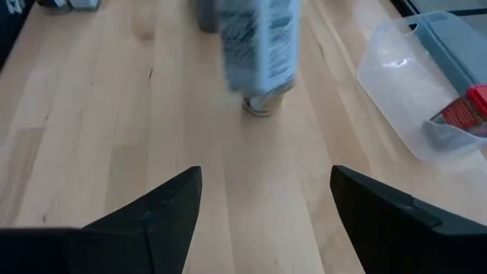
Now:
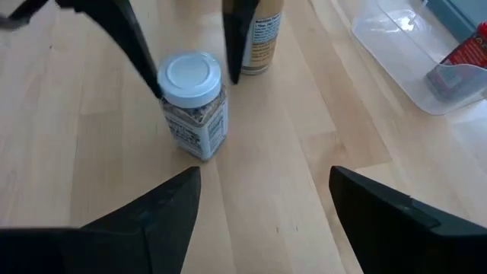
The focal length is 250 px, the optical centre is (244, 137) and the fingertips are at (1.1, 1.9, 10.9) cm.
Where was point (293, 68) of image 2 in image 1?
[299, 112]
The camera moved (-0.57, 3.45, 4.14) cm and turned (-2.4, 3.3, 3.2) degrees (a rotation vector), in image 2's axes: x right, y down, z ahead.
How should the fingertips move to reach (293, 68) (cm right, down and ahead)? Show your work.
Same point in image 1: (299, 112)
Lens distortion: small
With the camera's turn undone = (299, 112) rotated by (2.4, -3.3, -3.2) degrees = (283, 99)
Parallax in y = 99 − 68 = 31 px
Pixels from centre = 99 − 137 = -38 px
Depth = (focal length × move down − pixels from centre × move ahead) ÷ parallax = (250 × 3.45 − (-38) × 4.14) ÷ 31 = (862.5 − (-157.32)) ÷ 31 = 1019.82 ÷ 31 = 32.9 cm
Right of the camera = (x − centre x) × depth ÷ focal length = (293 − 244) × 32.9 ÷ 250 = 6.4 cm
Down from the camera = (y − centre y) × depth ÷ focal length = (68 − 137) × 32.9 ÷ 250 = -9.1 cm
Offset = (right, down, depth) − fingertips = (6.4, -9.1, 32.9) − (1.1, 1.9, 10.9) = (5.3, -11.0, 22.0) cm
Between the fingers? no
